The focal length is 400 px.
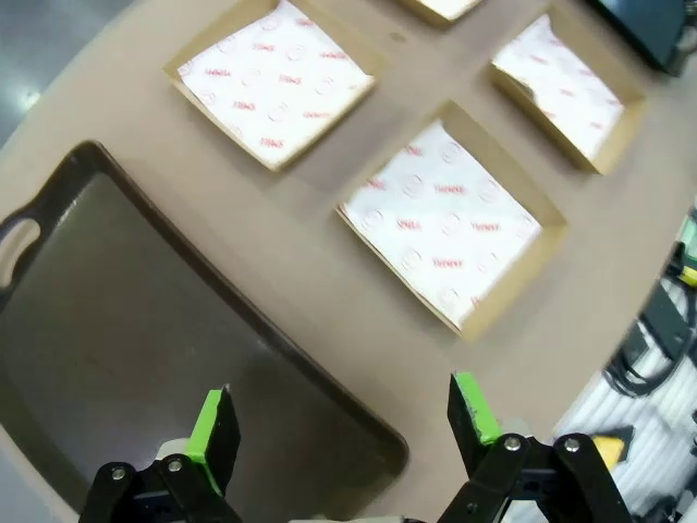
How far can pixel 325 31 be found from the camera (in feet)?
1.012

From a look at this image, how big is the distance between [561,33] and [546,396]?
14.44 inches

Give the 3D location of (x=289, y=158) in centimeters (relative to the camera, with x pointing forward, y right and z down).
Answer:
(30.1, -4.6, -8.5)

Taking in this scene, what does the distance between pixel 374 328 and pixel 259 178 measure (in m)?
0.149

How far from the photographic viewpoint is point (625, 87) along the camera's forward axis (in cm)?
31.7

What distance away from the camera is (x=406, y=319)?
30.5 cm

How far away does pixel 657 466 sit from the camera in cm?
45.7

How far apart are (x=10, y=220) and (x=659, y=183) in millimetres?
645

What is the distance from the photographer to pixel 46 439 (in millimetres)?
280

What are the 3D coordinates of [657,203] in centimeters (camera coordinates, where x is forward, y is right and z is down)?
(32.2, 32.8, -6.7)

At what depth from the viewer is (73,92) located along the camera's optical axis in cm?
30.3

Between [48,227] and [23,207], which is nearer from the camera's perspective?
[23,207]

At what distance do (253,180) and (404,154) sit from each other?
0.405 feet

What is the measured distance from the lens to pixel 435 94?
0.315 metres

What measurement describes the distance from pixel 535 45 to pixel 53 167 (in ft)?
1.592

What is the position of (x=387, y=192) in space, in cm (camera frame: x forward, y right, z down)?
(30.5, 3.1, -5.8)

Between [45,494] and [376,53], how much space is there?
1.799 feet

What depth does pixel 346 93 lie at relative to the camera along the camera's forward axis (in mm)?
311

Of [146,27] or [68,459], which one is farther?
[146,27]

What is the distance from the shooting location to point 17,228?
10.74 inches
